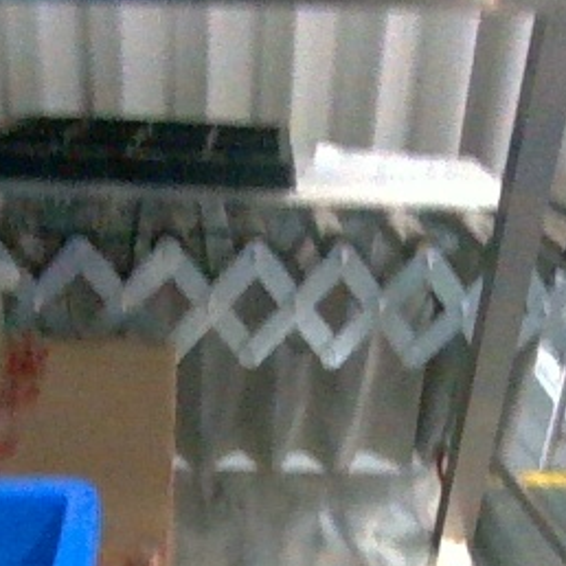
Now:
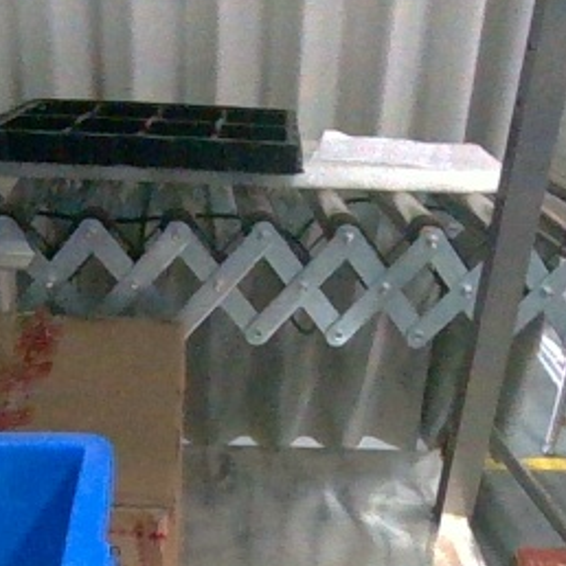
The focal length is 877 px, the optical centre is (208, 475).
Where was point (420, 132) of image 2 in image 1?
[413, 146]
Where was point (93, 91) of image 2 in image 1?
[82, 108]
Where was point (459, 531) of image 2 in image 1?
[458, 558]
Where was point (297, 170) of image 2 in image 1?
[290, 186]
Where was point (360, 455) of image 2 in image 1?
[356, 479]
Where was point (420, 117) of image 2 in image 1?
[413, 131]
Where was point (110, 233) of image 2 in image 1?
[99, 252]
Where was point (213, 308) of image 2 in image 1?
[206, 329]
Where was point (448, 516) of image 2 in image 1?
[447, 542]
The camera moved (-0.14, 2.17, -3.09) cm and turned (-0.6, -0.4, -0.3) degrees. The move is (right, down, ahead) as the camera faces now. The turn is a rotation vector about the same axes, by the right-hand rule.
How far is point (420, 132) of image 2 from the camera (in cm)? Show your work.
Match in image 1: (413, 146)
Lens distortion: small
Without the rotation = (413, 146) rotated by (0.6, 0.4, 0.3) degrees = (422, 136)
Parallax in y = 136 - 132 = 4 px, too small to triangulate
Estimated depth ~ 175.7 cm
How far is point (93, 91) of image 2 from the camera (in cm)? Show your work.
Match in image 1: (82, 108)
Lens distortion: small
Without the rotation = (82, 108) rotated by (0.6, 0.4, 0.3) degrees = (90, 97)
Parallax in y = 97 - 91 = 6 px, too small to triangulate
Estimated depth ~ 174.1 cm
